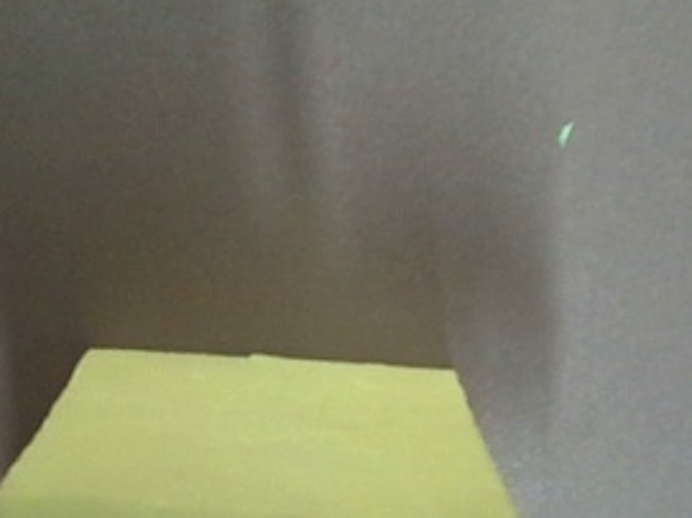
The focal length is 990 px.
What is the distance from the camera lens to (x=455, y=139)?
16.5 cm

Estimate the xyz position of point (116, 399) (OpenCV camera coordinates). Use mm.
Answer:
(-34, 21, 145)

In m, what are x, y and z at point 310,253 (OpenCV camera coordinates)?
(-0.006, -0.001, 0.167)

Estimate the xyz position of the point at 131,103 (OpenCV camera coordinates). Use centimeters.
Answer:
(-3.5, -2.5, 16.0)

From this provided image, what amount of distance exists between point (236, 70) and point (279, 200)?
0.074 ft

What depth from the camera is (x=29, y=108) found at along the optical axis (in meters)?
0.159

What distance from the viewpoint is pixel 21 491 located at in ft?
0.362

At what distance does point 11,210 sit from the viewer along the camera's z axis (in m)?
0.162

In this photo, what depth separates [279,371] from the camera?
16.4 centimetres

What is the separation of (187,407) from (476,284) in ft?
0.181

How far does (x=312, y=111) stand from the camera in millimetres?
162

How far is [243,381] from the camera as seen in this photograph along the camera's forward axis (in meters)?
0.158

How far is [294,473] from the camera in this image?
0.124 metres

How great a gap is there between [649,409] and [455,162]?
56 mm

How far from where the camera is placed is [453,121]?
16.4cm

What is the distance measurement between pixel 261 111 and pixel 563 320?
0.062m

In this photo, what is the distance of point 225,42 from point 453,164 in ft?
0.138

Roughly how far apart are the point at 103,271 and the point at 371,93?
54 mm
